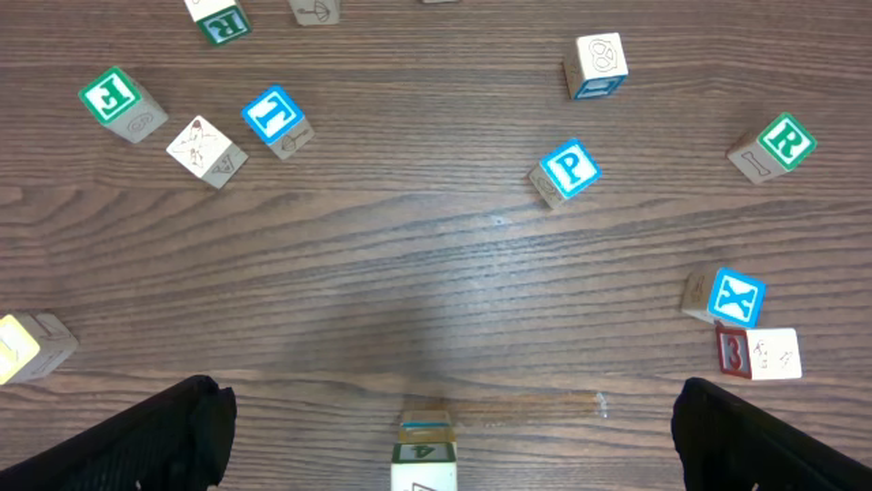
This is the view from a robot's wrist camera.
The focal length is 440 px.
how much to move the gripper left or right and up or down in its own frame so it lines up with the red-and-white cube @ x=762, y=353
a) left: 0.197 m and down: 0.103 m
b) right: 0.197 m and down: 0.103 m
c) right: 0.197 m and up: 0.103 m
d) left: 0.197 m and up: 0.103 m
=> b
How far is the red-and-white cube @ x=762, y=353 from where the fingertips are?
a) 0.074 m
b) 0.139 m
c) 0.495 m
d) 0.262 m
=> d
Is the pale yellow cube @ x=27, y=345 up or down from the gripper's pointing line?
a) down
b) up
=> a
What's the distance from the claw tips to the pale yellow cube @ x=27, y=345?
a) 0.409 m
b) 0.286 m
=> b
